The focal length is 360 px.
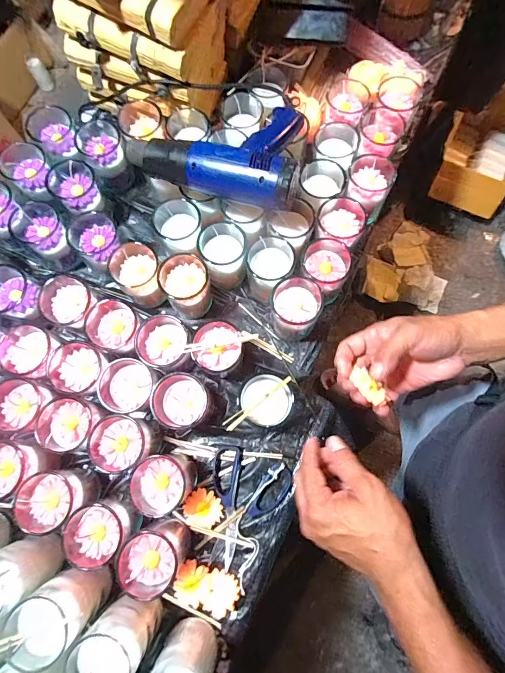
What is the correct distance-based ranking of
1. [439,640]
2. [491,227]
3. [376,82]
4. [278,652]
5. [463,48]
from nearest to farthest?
[439,640] → [376,82] → [463,48] → [278,652] → [491,227]

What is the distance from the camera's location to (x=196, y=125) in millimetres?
604

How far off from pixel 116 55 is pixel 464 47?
0.992 metres

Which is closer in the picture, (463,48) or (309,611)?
(463,48)

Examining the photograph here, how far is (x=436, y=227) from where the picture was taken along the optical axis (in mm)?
1407

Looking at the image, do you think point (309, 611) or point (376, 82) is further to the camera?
point (309, 611)

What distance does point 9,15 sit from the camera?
1.442 meters

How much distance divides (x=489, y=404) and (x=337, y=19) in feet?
2.242

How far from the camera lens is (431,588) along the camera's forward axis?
285 mm

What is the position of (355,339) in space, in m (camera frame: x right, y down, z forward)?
(0.120, 0.004, 0.416)

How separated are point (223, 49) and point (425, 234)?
1.051 m

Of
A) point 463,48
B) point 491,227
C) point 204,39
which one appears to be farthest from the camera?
point 491,227

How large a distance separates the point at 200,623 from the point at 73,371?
0.369 metres

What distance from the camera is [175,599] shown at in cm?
47.4

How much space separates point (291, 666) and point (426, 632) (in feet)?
3.747

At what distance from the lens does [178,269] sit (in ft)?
1.742

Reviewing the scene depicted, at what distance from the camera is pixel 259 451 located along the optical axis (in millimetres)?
526

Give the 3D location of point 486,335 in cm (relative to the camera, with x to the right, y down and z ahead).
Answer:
(24.1, -0.1, 36.8)

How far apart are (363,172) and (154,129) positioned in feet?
1.149

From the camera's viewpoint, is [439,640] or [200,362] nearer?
[439,640]

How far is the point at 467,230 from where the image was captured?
4.547 ft

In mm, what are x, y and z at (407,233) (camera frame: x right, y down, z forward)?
(591, -393, 1362)

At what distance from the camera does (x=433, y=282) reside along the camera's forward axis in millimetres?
1331
